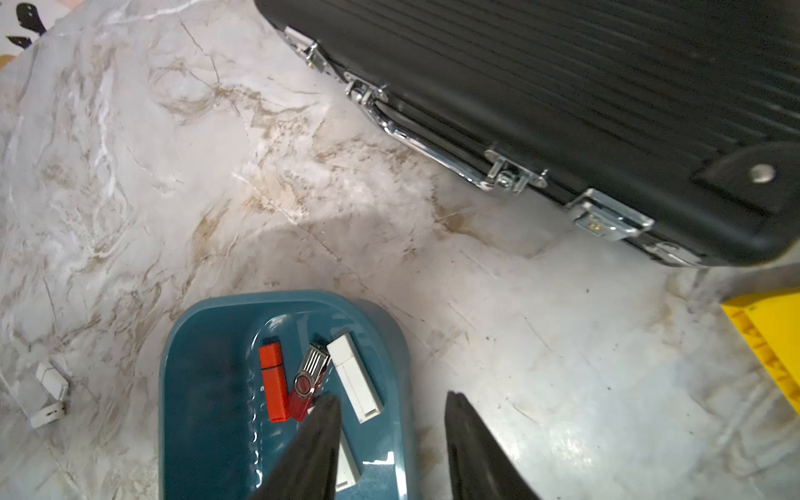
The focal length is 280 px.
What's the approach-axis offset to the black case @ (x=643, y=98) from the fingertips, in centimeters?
Still 6.2 cm.
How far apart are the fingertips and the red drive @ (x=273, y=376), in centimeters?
roughly 16.2 cm
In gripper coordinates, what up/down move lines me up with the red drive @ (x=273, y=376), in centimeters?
You'd move 9.3 cm down.
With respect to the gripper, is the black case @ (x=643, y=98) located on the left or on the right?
My answer: right.
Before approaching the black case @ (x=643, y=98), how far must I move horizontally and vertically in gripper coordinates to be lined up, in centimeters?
You'd move 9.7 cm right and 8.8 cm up.
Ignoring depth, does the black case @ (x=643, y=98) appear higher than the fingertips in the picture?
Yes.
